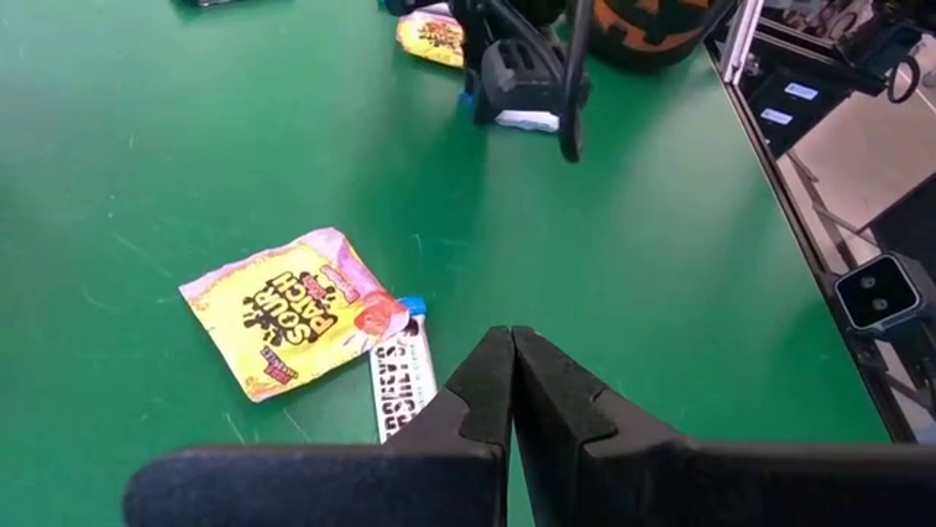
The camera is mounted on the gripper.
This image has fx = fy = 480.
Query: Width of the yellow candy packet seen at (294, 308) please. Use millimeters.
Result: That'd be about 76 mm.
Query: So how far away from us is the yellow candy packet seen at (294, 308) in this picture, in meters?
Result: Somewhere near 0.219 m.
